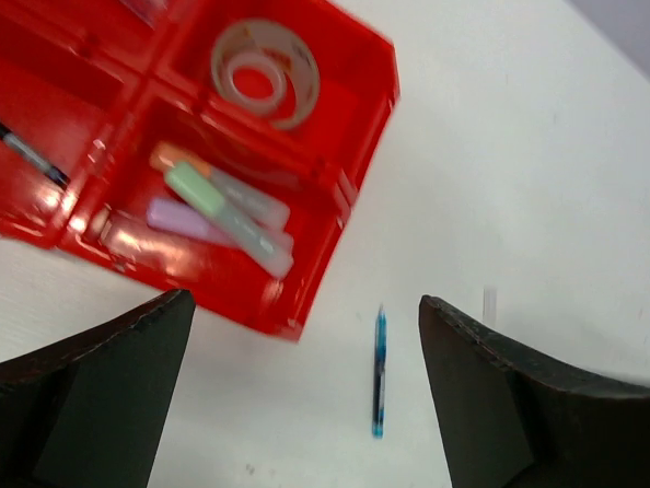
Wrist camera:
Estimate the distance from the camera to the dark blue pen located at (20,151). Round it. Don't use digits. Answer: twelve inches
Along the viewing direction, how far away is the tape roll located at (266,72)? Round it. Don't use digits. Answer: fourteen inches
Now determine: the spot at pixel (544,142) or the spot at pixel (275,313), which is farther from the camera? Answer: the spot at pixel (544,142)
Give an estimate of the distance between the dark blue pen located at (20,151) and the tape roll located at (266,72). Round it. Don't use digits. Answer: eight inches
